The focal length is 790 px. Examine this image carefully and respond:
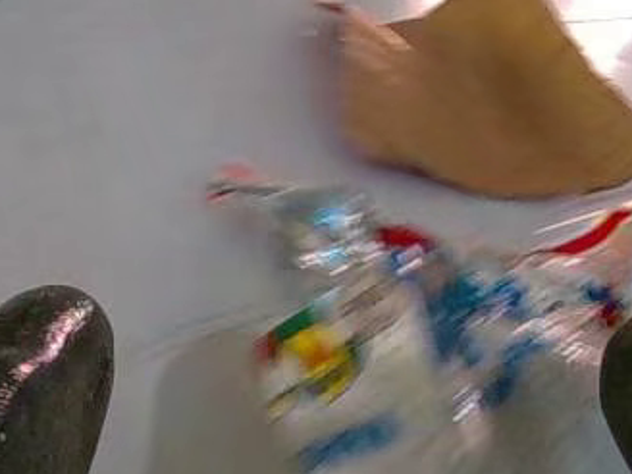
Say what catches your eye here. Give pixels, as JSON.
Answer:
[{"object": "crumpled clear snack wrapper", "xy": [442, 368]}]

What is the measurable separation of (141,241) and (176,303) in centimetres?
2.2

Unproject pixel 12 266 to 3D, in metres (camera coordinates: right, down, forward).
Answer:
(-0.066, 0.006, 0.168)

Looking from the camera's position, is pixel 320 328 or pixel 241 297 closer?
pixel 320 328

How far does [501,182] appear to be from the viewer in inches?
9.38

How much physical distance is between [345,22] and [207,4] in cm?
6.2

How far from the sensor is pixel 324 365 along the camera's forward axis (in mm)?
133

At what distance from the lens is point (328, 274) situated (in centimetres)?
15.5

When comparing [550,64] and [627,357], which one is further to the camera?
[550,64]

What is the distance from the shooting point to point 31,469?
0.07 meters

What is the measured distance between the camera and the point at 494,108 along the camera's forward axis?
0.26m

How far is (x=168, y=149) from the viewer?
217 millimetres

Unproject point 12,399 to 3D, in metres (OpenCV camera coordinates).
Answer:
(-0.028, 0.015, 0.071)

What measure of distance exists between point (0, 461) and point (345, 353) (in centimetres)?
7.4

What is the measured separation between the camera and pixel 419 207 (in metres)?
0.22

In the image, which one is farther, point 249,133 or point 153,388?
point 249,133

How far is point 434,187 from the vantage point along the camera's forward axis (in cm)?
23.6

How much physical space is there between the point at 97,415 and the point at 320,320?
0.05 metres
